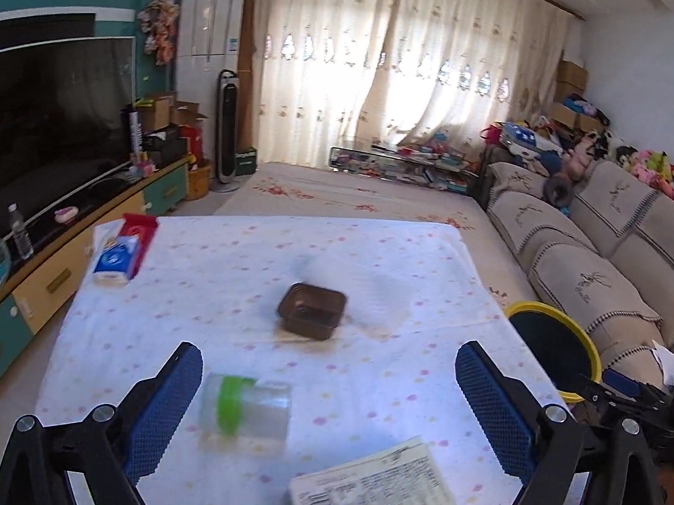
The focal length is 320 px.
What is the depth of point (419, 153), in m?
2.56
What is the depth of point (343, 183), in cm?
231.8
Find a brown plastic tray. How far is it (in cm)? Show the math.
Pixel: (309, 311)
Edge pixels: (281, 302), (340, 319)
Size in the image = sqrt((340 - 281)**2 + (319 - 302)**2) = 61 px
Physical size ~ 6.9 cm
Distance from the camera = focal length * physical size / size in the image = 320 * 6.9 / 61 = 36.2 cm
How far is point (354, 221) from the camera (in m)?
0.55
